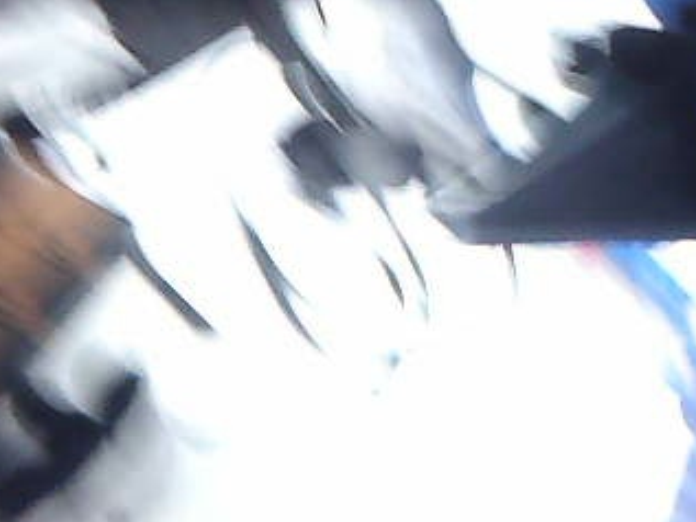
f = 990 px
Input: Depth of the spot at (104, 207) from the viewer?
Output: about 50.2 cm
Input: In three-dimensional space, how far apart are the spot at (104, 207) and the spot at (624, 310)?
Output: about 39.6 cm
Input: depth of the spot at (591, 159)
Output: about 25.0 cm
